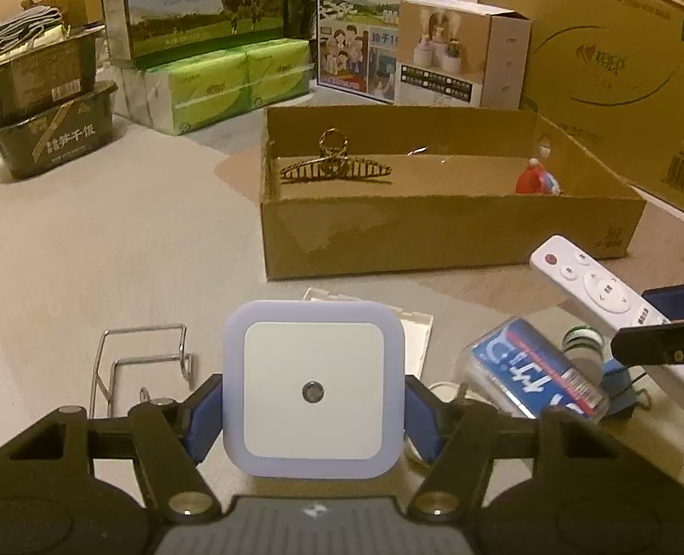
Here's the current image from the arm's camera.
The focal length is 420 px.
Estimate the distance between the camera and the square white night light at 313,391. A rough figure will do.
Answer:
14 centimeters
Which one is closer to the lens, the remote at 602,293 or the point at 521,88, in this image?
Answer:
the remote at 602,293
Of the open shallow cardboard box at 439,233 and the point at 374,27, which sits deeper in the scene?
Answer:
the point at 374,27
How far is the point at 345,186 from me, looking through this camera? A rough figure will do.
Answer:
41 centimeters
I want to know how far the point at 600,48 is from the camera. A rough figure will do.
Answer:
41 centimeters
Range to the point at 112,159? A rough figure will do.
Answer:
47 centimeters
